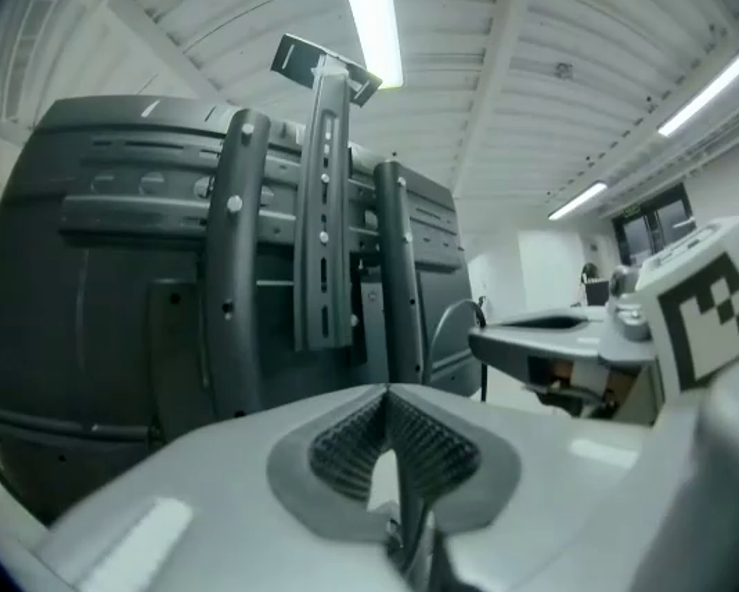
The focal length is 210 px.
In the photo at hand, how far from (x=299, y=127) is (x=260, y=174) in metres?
0.306

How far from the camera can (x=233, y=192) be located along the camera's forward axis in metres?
0.164

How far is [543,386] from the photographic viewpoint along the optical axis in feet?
0.333

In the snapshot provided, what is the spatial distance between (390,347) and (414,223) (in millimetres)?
237

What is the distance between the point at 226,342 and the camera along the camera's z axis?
0.154 metres

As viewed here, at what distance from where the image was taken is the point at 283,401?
10.01 inches

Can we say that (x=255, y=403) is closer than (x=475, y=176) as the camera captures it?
Yes

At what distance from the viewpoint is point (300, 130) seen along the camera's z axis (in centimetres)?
36.9

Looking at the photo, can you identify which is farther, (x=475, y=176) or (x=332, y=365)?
(x=475, y=176)

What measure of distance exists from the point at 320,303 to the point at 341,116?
0.317 m

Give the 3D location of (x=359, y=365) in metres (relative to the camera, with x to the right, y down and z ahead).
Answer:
(-0.017, 0.111, 0.325)

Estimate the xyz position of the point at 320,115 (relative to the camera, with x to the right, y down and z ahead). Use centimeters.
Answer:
(-8.3, -28.8, 26.5)

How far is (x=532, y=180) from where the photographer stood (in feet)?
6.975

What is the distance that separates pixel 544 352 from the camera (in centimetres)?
10.0

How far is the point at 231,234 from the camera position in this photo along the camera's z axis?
163 millimetres

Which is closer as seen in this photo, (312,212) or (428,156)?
(312,212)

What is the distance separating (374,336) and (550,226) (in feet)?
13.071
